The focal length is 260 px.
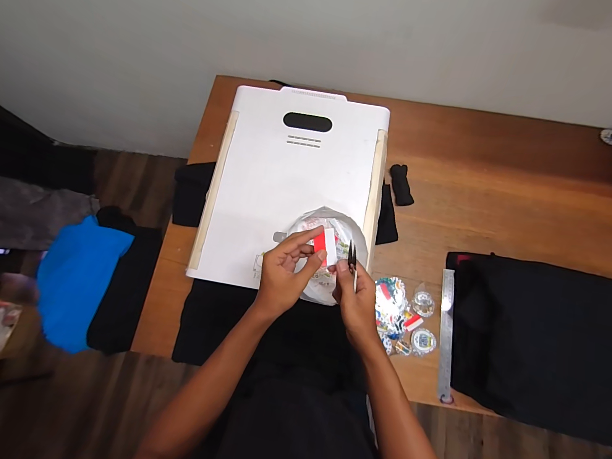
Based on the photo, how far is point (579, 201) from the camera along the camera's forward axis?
2.622ft

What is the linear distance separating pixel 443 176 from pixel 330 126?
408 mm

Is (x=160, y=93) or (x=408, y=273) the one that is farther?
(x=160, y=93)

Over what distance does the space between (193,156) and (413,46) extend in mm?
928

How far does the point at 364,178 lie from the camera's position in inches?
24.53

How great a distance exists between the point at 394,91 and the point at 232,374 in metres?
1.213

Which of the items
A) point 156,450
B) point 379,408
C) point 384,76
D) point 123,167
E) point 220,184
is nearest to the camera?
point 156,450

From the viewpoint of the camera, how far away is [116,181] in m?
1.688

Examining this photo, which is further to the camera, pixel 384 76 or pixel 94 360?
pixel 94 360

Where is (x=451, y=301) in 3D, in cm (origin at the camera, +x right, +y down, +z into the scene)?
(39.3, 19.4, 70.5)

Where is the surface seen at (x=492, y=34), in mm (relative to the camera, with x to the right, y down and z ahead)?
(616, -647, 864)

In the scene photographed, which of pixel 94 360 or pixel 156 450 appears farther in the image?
pixel 94 360

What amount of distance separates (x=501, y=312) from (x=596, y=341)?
262mm

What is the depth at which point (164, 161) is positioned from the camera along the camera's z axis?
1737 millimetres

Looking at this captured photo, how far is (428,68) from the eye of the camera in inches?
40.44

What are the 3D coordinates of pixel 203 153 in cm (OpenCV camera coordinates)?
(-32.7, -24.2, 83.2)

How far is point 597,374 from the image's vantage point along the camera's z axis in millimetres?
604

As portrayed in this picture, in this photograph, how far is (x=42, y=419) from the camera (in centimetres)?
134.6

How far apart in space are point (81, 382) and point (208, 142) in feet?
4.817

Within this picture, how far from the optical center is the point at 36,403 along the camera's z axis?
1349mm

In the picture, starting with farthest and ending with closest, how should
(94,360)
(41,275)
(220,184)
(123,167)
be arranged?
(123,167) > (94,360) > (41,275) > (220,184)

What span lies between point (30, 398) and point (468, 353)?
202.3 centimetres

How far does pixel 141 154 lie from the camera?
1.724 meters
